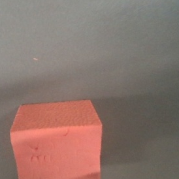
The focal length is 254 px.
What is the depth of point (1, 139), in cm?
22.3
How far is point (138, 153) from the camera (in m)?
0.229
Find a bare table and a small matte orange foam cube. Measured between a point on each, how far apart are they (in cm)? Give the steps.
Bare table: at (43, 15), depth ~ 19.6 cm
Small matte orange foam cube: at (58, 158), depth ~ 16.5 cm
Offset in the image plane ~ 10.4 cm
Depth offset = 19.6 - 16.5 = 3.1 cm
Total distance = sqrt(offset in the image plane**2 + depth offset**2) = sqrt(10.4**2 + 3.1**2) = 10.9 cm
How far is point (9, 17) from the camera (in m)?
0.195
